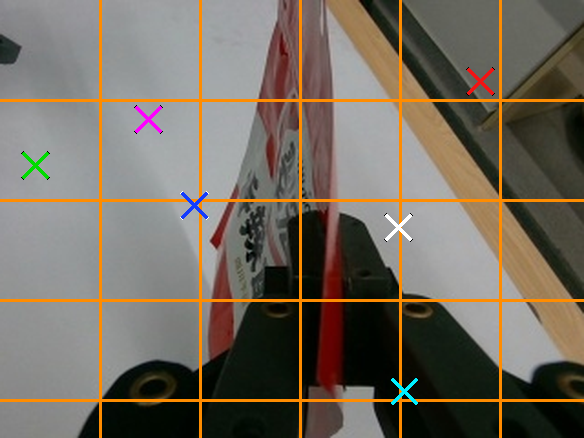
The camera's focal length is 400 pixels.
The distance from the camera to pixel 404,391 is 2.5 in.
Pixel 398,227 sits 16.1 in from the camera.
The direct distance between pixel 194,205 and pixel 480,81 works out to 56.4 in.
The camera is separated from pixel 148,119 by 15.1 in.
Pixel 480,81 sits 57.2 in from the camera.
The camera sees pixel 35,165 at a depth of 13.0 in.
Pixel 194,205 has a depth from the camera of 14.0 in.
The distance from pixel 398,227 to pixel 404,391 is 14.1 in.
